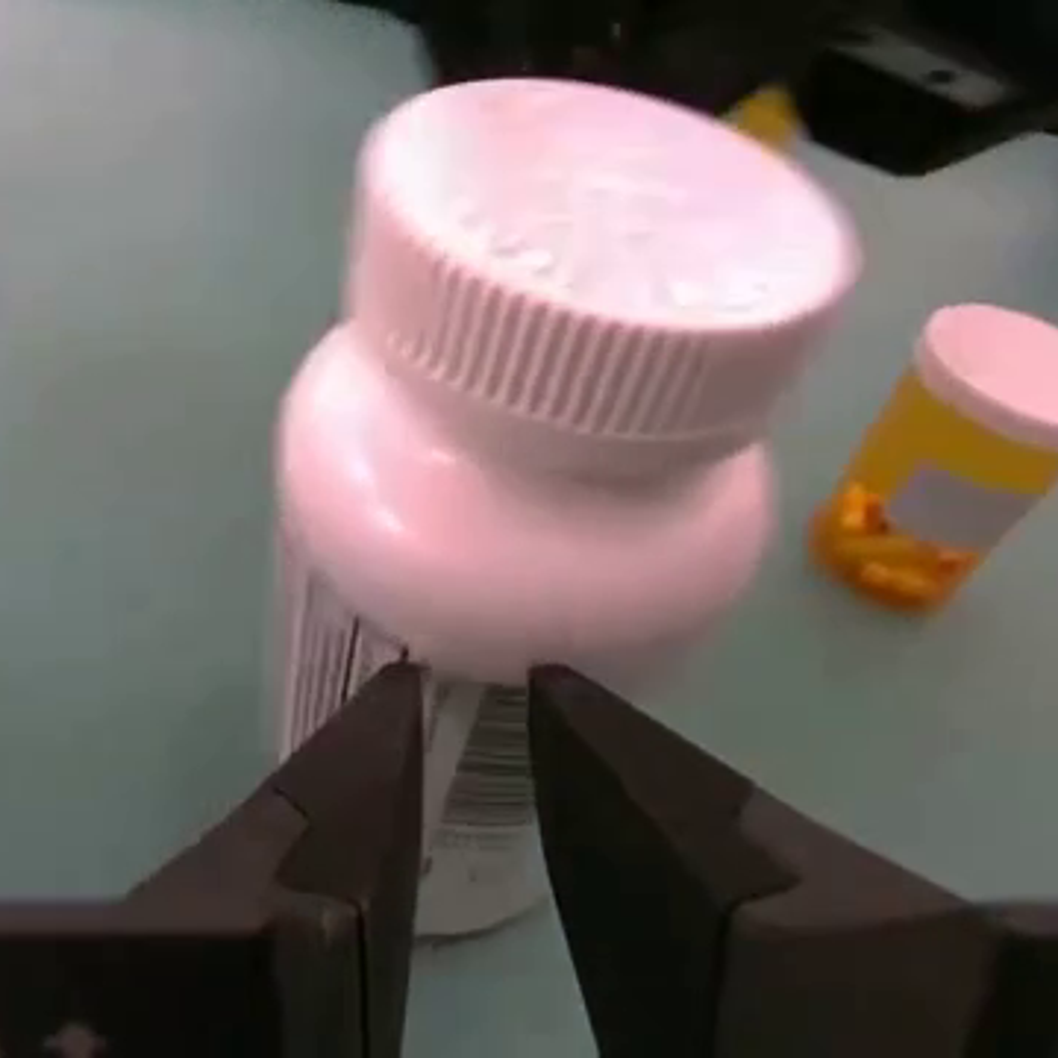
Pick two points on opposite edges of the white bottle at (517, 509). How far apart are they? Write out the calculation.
Actual span ≈ 5.8 cm
Edge pixels: (281, 430), (746, 586)
Span in the image = √((746 − 281)² + (586 − 430)²) = 490 px
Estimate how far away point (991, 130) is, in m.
0.20
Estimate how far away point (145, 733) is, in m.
0.19
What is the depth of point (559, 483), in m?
0.10
